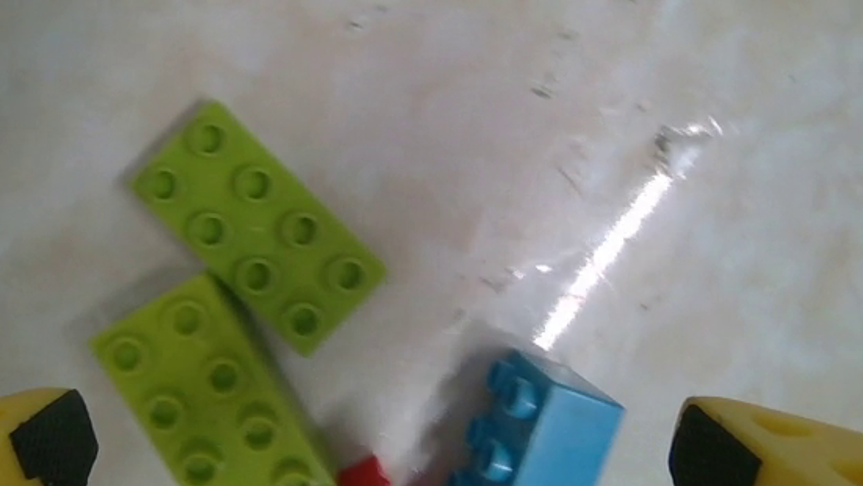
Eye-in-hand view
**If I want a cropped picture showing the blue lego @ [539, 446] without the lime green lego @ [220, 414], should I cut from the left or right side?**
Left.

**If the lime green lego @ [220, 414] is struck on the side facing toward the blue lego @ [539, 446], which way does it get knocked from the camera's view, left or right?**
Left.

